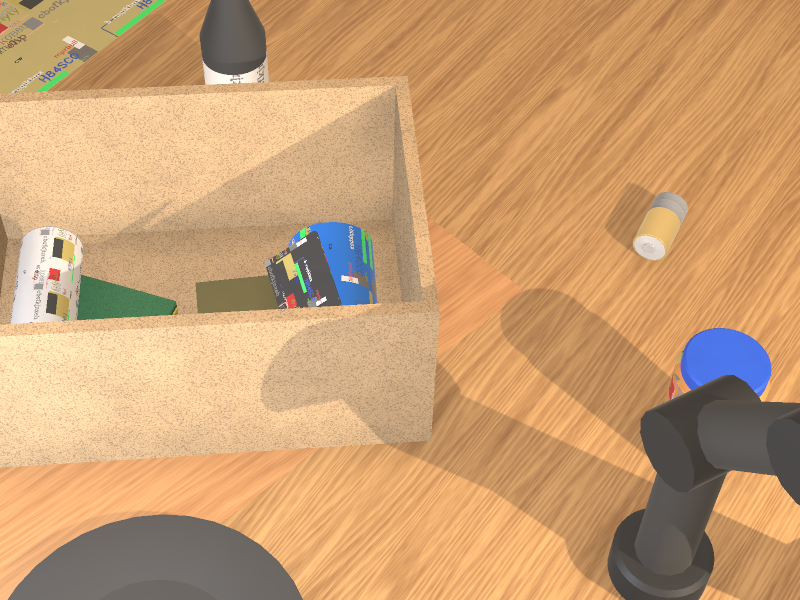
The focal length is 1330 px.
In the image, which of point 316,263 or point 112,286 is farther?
point 112,286

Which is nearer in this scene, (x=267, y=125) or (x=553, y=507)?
(x=553, y=507)

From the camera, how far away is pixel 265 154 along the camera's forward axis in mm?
1177

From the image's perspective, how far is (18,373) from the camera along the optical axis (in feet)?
3.229

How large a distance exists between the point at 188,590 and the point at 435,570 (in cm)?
18.9

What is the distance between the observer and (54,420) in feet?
3.393

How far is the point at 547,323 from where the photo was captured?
1.185 m

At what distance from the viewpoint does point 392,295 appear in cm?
119.8

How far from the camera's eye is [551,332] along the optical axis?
1.179 meters

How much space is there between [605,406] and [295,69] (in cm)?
51.2

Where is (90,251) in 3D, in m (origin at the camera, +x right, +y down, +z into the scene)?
(-0.285, -0.045, 1.224)

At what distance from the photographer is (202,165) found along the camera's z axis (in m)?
1.181

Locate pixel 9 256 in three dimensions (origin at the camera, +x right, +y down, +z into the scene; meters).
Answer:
(-0.358, -0.040, 1.218)

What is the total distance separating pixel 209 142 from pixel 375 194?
0.539 ft

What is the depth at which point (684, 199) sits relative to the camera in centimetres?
128.6

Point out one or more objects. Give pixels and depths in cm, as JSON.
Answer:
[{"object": "battery", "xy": [660, 226], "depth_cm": 121.8}]

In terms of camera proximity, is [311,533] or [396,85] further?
[396,85]

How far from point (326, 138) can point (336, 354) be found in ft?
0.818
